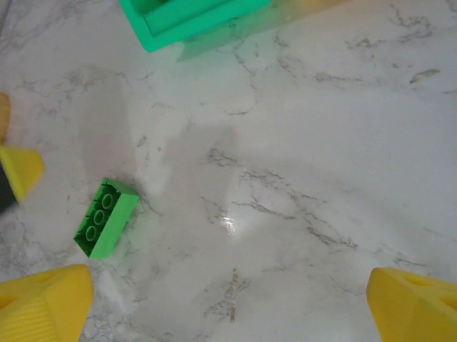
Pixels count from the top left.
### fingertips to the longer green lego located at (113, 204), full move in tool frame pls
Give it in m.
left: 0.100; down: 0.052; forward: 0.135

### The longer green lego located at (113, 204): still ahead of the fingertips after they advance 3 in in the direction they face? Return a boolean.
true

